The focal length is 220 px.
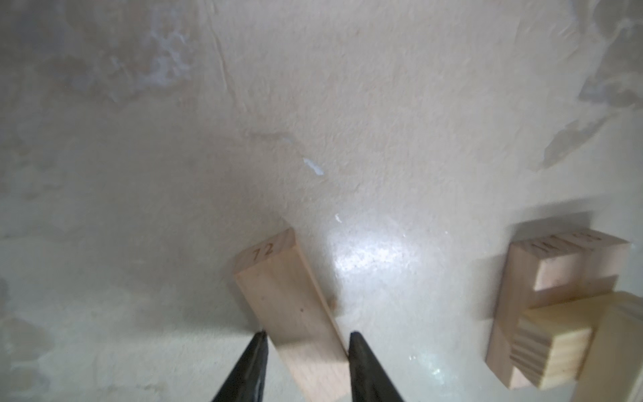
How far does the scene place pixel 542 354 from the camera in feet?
0.320

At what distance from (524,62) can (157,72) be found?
0.445 feet

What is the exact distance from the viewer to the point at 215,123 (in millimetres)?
78

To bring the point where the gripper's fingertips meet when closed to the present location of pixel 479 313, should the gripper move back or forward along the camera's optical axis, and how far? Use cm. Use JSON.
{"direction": "forward", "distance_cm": 2.8}

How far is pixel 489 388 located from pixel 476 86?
0.551 feet

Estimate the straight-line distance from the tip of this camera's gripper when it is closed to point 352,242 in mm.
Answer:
37

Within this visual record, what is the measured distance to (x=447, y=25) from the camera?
8.1 centimetres

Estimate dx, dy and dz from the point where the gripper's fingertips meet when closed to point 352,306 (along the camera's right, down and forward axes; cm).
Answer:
(2.1, -0.1, 1.3)

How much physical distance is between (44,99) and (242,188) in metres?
0.064

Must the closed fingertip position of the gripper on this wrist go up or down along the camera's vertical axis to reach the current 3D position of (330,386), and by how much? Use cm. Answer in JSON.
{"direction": "down", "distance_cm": 2.8}

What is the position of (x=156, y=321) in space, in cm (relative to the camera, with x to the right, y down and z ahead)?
(-6.3, 5.0, 9.4)

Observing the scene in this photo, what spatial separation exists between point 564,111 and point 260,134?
130 millimetres

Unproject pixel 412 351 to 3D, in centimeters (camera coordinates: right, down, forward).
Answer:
(5.6, 8.0, 12.2)

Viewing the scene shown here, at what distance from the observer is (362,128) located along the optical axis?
86 mm

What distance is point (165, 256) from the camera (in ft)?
0.286

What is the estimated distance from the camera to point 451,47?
8.3 centimetres

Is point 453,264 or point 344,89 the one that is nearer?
point 344,89

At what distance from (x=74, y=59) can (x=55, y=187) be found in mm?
39

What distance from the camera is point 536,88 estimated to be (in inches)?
3.66

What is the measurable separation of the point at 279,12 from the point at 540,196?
137 mm

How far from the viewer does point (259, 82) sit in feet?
0.251

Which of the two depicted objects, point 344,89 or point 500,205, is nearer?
point 344,89

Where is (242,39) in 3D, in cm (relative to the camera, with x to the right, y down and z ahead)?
(-2.1, -4.7, 7.3)

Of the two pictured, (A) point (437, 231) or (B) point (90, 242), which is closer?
(B) point (90, 242)

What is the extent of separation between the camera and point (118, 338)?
0.093 m
